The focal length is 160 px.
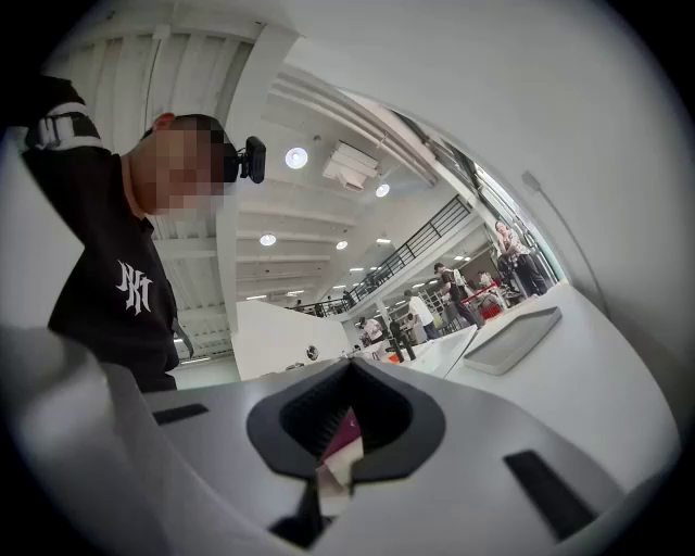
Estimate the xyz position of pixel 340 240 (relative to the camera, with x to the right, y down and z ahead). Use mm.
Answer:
(-410, -1516, 6393)

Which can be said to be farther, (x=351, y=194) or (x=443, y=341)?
(x=351, y=194)

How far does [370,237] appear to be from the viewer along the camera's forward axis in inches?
238.59

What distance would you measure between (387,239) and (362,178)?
8.348 feet

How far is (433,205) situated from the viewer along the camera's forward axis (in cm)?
497.9

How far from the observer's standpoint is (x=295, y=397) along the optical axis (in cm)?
6.0

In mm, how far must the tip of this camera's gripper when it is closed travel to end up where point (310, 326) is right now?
5690

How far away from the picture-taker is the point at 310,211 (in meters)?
4.827

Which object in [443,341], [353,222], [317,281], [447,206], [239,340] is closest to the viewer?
[443,341]

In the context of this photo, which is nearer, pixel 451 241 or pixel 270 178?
pixel 270 178

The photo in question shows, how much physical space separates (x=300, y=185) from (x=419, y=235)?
13.897 ft

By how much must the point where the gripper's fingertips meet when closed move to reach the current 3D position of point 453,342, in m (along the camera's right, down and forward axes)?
(0.673, 0.363, 0.817)

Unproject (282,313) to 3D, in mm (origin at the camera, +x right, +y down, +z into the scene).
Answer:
(-2214, 1133, 5056)

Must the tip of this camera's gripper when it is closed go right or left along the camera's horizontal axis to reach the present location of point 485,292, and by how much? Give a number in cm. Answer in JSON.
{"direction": "right", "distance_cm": 165.3}

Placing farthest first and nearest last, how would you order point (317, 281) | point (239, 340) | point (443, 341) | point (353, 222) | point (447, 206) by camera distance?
point (317, 281), point (353, 222), point (447, 206), point (239, 340), point (443, 341)

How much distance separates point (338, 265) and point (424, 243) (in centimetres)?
352.6

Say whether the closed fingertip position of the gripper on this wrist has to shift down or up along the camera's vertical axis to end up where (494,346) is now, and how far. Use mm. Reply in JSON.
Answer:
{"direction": "down", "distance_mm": 234}

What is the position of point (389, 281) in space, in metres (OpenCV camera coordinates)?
(1.468, 0.121, 6.131)

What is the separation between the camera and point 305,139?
3.063 metres

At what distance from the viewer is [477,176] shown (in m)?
2.251

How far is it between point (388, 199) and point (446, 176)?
2.239m

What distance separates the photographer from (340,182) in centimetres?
441.7

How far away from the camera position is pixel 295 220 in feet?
16.029

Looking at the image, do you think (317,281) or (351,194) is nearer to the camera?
(351,194)

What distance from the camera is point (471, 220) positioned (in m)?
4.216

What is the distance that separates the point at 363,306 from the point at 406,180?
5070 millimetres

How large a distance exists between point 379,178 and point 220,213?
4.804 meters
